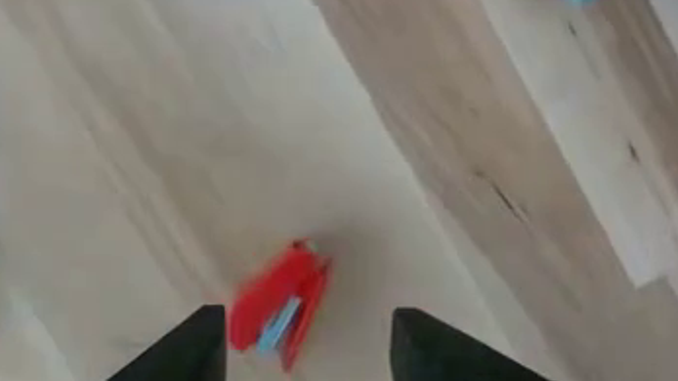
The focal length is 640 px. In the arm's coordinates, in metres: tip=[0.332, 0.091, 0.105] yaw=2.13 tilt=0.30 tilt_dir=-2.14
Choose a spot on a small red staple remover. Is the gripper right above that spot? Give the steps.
Small red staple remover: at (276, 299)
Going straight down, the gripper lands at: (333, 273)
Error right in the image ~ -0.017 m
Error up in the image ~ -0.007 m
Image right, in the arm's axes = (cos(yaw), sin(yaw)) = (cos(2.13), sin(2.13)) = (-0.531, 0.848)
Image up, in the arm's axes = (-sin(yaw), cos(yaw)) = (-0.848, -0.531)
Move = error right * image right + error up * image up = -0.017 * (-0.531, 0.848) + (-0.007) * (-0.848, -0.531) = (0.015, -0.011) m
Goal = tip + move = (0.332, 0.091) + (0.015, -0.011) = (0.347, 0.080) m
Distance to move = sqrt(0.015**2 + (-0.011)**2) = 0.019 m
Lined up (within 0.02 m)? 0.019 < 0.02, so yes
